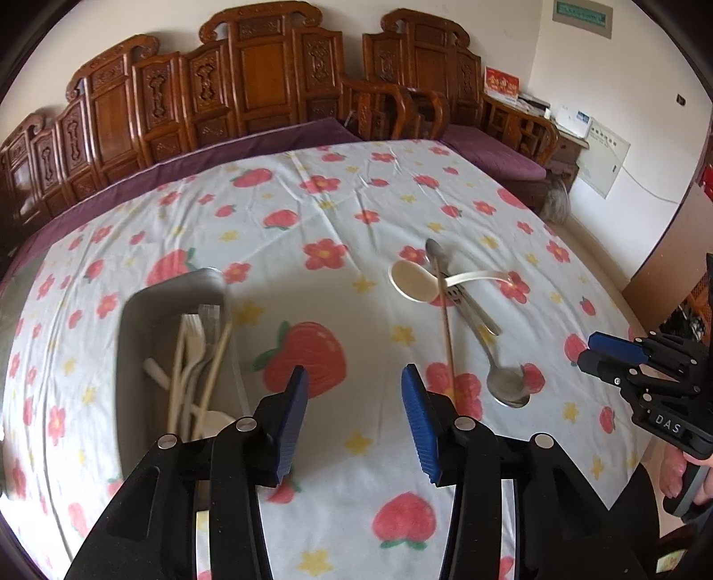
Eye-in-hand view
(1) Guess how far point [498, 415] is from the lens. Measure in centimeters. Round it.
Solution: Around 21 cm
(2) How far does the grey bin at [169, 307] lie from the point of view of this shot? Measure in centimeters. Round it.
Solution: Around 24 cm
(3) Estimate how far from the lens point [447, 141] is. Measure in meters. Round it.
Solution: Around 0.86 m
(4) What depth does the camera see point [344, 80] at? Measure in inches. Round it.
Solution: Around 34 in
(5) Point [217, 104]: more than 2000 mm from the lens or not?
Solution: No
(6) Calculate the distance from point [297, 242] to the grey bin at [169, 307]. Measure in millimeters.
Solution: Around 176 mm
